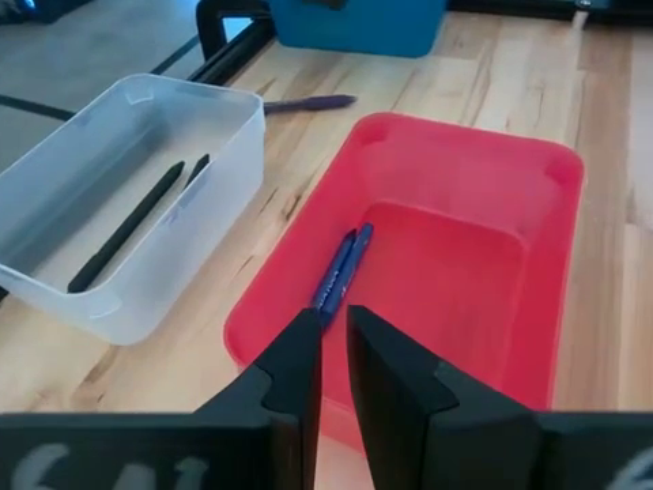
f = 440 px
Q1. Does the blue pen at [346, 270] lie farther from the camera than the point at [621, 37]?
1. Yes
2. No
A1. 2

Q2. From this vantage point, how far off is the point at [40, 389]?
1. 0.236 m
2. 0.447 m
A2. 1

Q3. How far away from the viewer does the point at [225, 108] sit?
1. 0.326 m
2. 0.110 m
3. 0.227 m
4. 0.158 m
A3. 1

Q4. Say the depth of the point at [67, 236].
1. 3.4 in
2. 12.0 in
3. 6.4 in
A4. 2

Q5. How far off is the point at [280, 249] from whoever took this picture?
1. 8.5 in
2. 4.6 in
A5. 1

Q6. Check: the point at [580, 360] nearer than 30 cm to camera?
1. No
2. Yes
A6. 2

